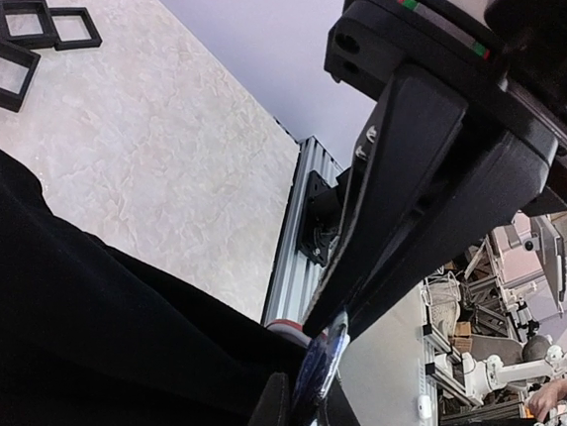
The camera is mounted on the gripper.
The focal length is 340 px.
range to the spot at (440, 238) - 8.2 cm
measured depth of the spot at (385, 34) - 7.7 cm
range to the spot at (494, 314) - 292.0 cm
